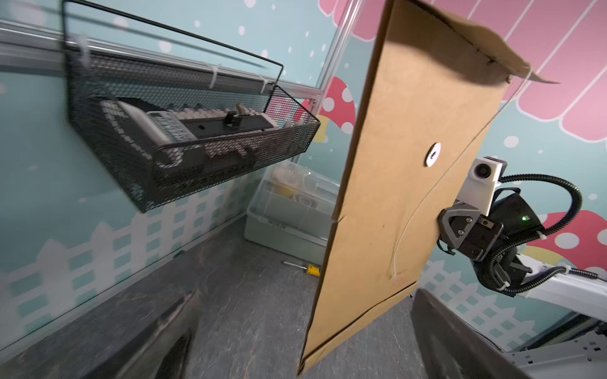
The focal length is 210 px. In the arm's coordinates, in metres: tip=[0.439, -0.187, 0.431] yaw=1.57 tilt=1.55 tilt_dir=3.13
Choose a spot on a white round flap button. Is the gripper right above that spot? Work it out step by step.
White round flap button: pixel (435, 152)
Spot straight below the gripper: below the image
Gap right in the image ≈ 0.115 m
Gap up in the image ≈ 0.139 m
Image right, in the arm's axes = (cos(yaw), sin(yaw)) = (cos(1.57), sin(1.57)) = (0.001, 1.000)
Image up, in the arm's axes = (-sin(yaw), cos(yaw)) = (-1.000, 0.001)
Move = gap right × image right + gap up × image up = 0.115 × (0.001, 1.000) + 0.139 × (-1.000, 0.001) = (-0.139, 0.115) m
New position = tip + move = (0.439, -0.187) + (-0.139, 0.115) = (0.300, -0.072) m
Length of the move = √((-0.139)² + 0.115²) = 0.180 m
Lined up (within 0.02 m)? 0.180 ≥ 0.02, so no
